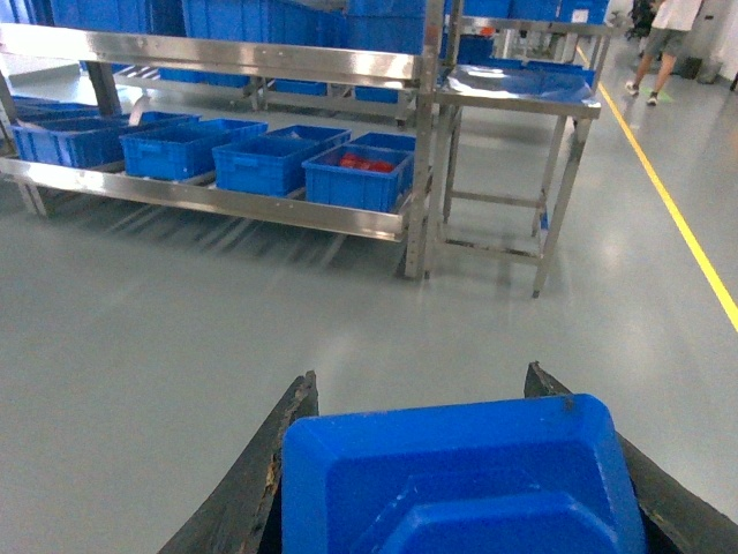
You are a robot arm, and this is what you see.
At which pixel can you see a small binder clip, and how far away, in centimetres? not in frame
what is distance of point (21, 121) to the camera approximately 210 cm
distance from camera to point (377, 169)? approximately 201 cm
